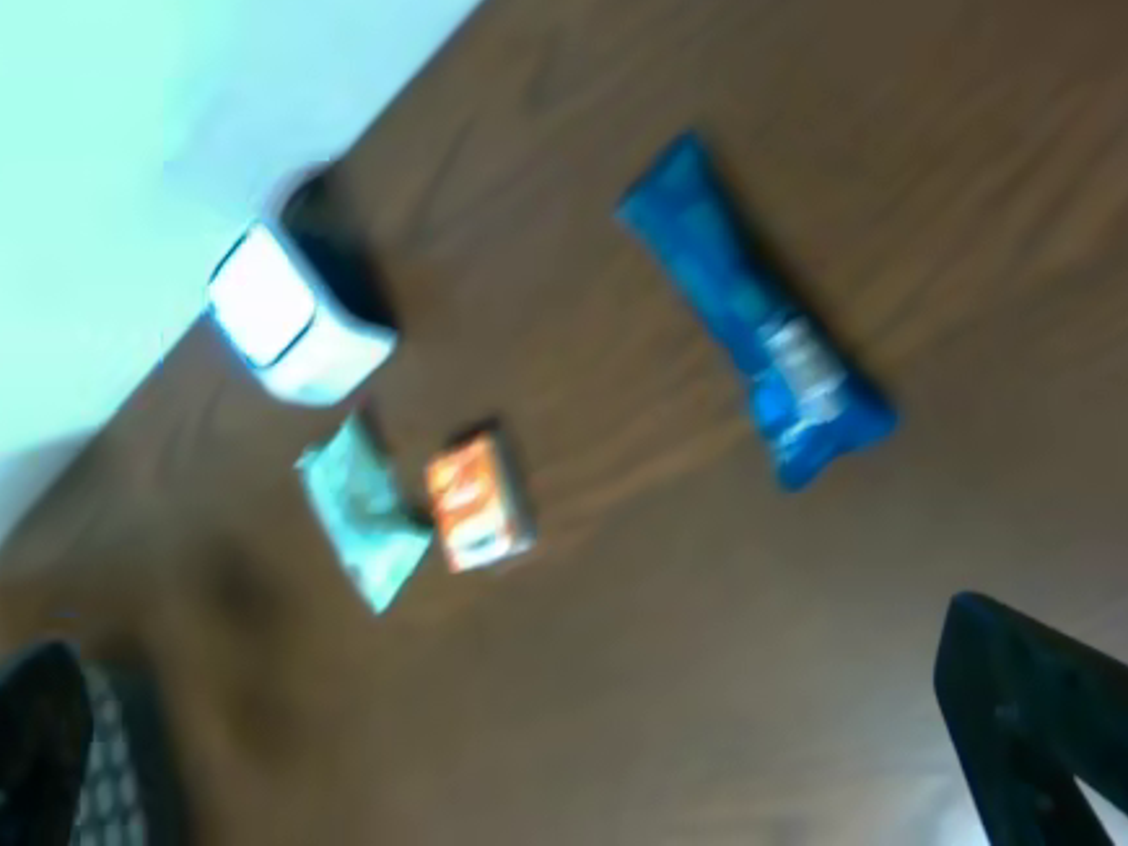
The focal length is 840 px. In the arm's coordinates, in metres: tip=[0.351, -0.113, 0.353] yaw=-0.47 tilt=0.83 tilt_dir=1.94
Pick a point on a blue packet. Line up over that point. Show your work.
Blue packet: pixel (820, 406)
Where the gripper would land: (999, 510)
Gap right in the image ≈ -0.068 m
Gap up in the image ≈ 0.047 m
Image right, in the arm's axes = (cos(yaw), sin(yaw)) = (cos(-0.47), sin(-0.47)) = (0.892, -0.453)
Image up, in the arm's axes = (-sin(yaw), cos(yaw)) = (0.453, 0.892)
Move = gap right × image right + gap up × image up = -0.068 × (0.892, -0.453) + 0.047 × (0.453, 0.892) = (-0.039, 0.073) m
Target = tip + move = (0.351, -0.113) + (-0.039, 0.073) = (0.312, -0.040) m
Length of the move = √((-0.039)² + 0.073²) = 0.083 m
Lined up before the move (within 0.02 m)? 0.083 ≥ 0.02, so no
